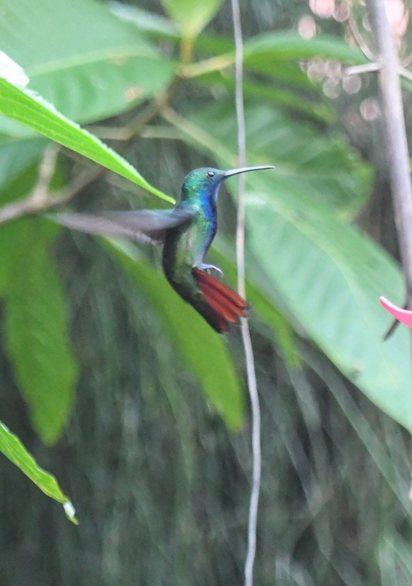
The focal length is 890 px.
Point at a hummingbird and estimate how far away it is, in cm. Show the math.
Position in the image: (180, 242)
Edge pixels: (60, 213), (247, 304)
Size in pixels = √((247 − 60)² + (304 − 213)²) = 208 px
Actual size ≈ 8.8 cm
Distance = focal length × actual size ÷ size in pixels = 890 × 8.8 ÷ 208 = 37.7 cm
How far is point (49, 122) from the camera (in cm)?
31.7
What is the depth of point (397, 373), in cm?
52.1
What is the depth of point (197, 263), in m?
0.38
